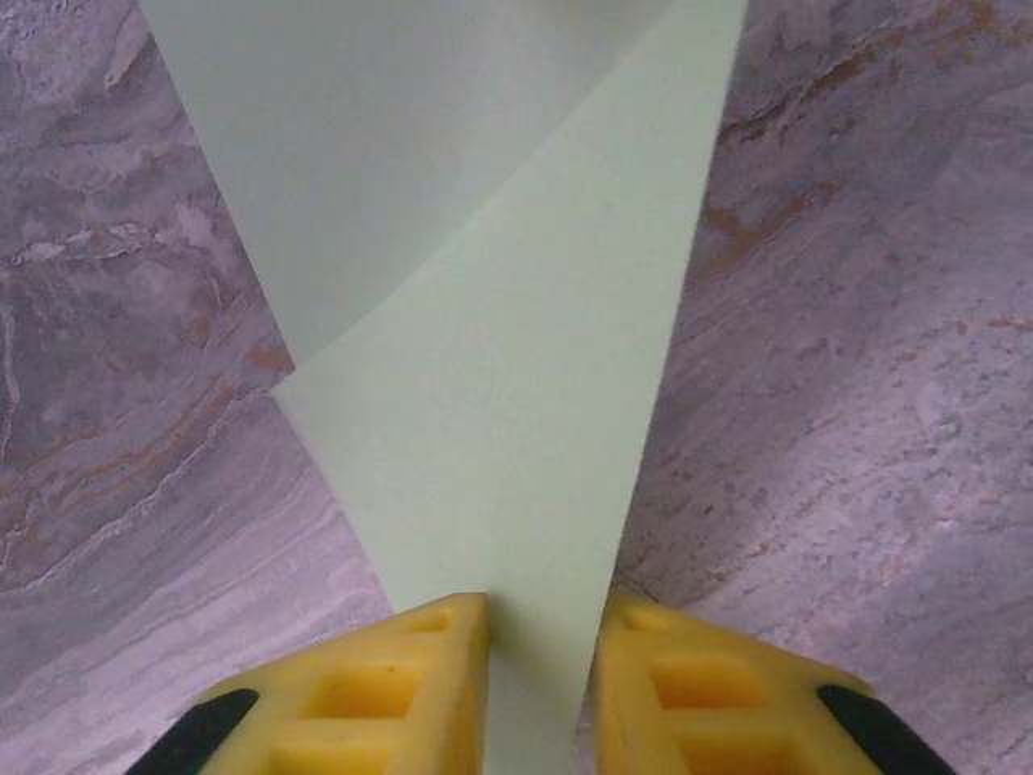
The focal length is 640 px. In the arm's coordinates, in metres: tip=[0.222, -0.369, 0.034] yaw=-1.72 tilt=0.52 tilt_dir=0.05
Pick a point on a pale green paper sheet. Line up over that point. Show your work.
Pale green paper sheet: at (472, 423)
Where the gripper would land: (534, 623)
Error right in the picture ≈ -0.012 m
Error up in the picture ≈ 0.030 m
Picture right, in the arm's axes = (cos(yaw), sin(yaw)) = (cos(-1.72), sin(-1.72)) = (-0.149, -0.989)
Picture up, in the arm's axes = (-sin(yaw), cos(yaw)) = (0.989, -0.149)
Move = error right × picture right + error up × picture up = -0.012 × (-0.149, -0.989) + 0.030 × (0.989, -0.149) = (0.031, 0.007) m
Goal = tip + move = (0.222, -0.369) + (0.031, 0.007) = (0.253, -0.362) m
Distance to move = √(0.031² + 0.007²) = 0.032 m
Lined up before the move (within 0.02 m)? 0.032 ≥ 0.02, so no
